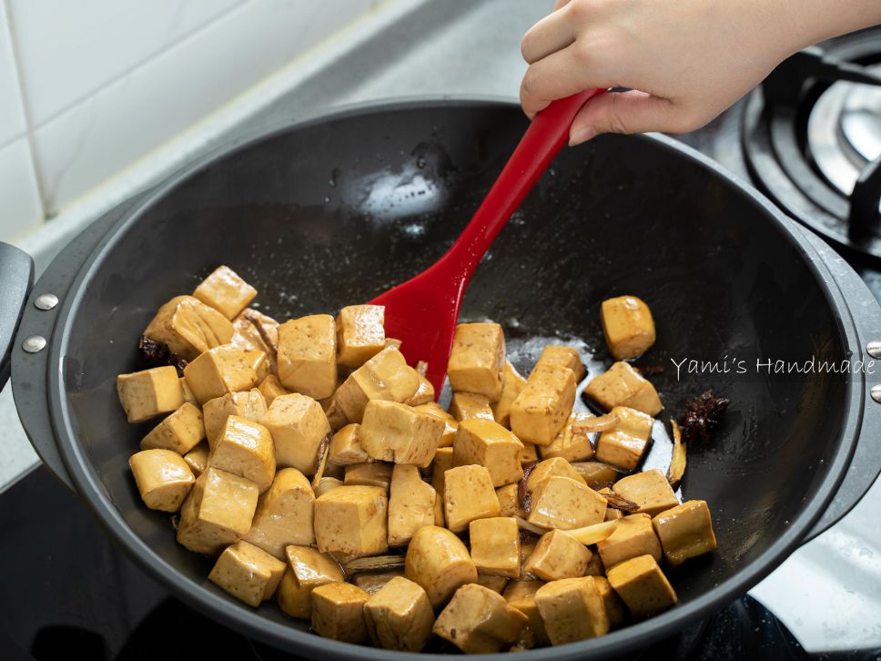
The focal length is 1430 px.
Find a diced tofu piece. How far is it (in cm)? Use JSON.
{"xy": [284, 514], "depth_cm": 54.2}
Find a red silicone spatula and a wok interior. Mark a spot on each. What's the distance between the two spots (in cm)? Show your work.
Red silicone spatula: at (455, 269), depth ≈ 60.8 cm
Wok interior: at (529, 284), depth ≈ 65.6 cm
Gap in the image plane ≈ 3.5 cm
Depth gap = 65.6 - 60.8 = 4.8 cm
Straight-line distance = √(gap in the image plane² + depth gap²) = √(3.5² + 4.8²) = 5.9 cm
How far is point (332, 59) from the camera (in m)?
0.73
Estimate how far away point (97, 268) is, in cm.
54.7
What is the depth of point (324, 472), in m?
0.57
